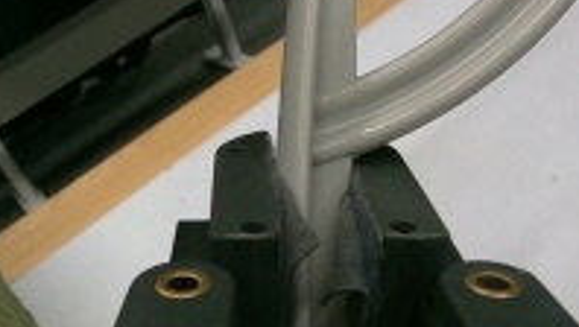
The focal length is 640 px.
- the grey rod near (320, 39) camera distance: 0.10 m
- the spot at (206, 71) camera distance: 2.01 m
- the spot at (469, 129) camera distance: 0.40 m
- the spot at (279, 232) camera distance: 0.08 m
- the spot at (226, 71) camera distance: 1.97 m
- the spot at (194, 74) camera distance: 2.02 m
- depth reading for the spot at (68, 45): 1.71 m
